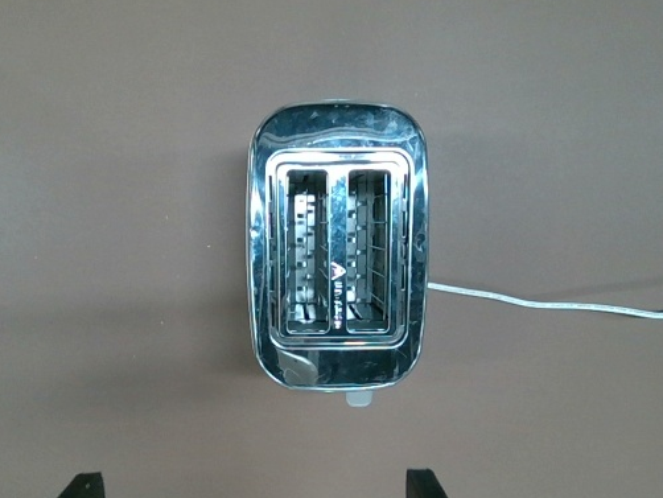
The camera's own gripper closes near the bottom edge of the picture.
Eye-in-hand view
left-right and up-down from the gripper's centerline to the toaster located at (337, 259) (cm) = 5.5 to the right, 5.7 up
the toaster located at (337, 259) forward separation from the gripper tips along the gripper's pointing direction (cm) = 28.9
